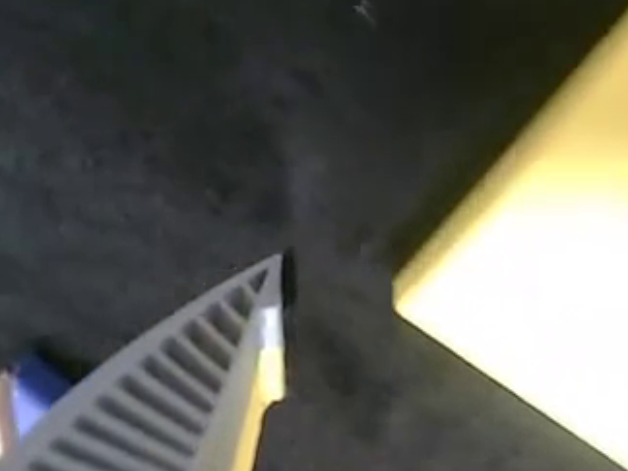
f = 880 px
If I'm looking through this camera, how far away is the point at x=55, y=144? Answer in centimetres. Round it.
Roughly 13 centimetres
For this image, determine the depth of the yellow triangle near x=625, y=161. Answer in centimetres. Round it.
Roughly 11 centimetres
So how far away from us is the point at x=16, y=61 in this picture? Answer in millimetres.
Roughly 120 millimetres
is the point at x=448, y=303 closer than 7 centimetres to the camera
No
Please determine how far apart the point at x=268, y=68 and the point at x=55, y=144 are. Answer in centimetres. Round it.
Roughly 3 centimetres
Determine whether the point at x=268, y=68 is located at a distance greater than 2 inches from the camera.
Yes
